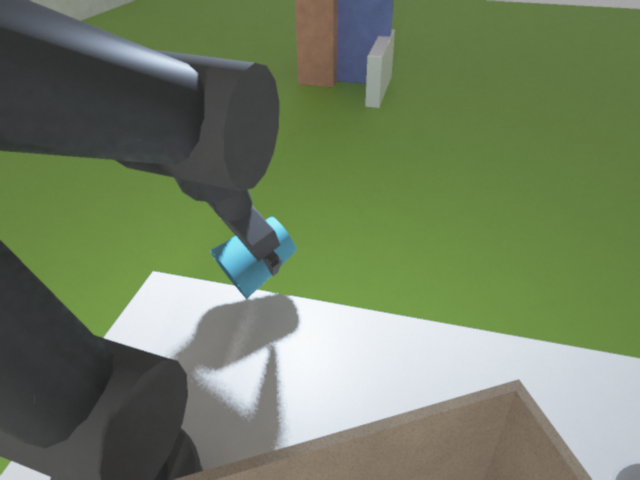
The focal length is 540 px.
Which one is closer up, the cup near <246, 264> or the spot at <19, 113>?
=> It's the spot at <19, 113>.
When you look at this picture and think about how far things are from the camera, which would you say is nearer, the spot at <478, 454> or the spot at <226, 245>?
=> The closer one is the spot at <478, 454>.
Please report the distance between the lens and the spot at <362, 170>.
=> About 217.5 cm from the camera.
Which is further into the scene, the spot at <54, 124> or the spot at <494, 177>?
=> The more distant is the spot at <494, 177>.
Given 40 cm, is the spot at <74, 118> nearer the camera than that?
=> Yep.
What distance is there between the spot at <19, 113> and the spot at <74, 118>?
=> Best guess: 3.4 cm.
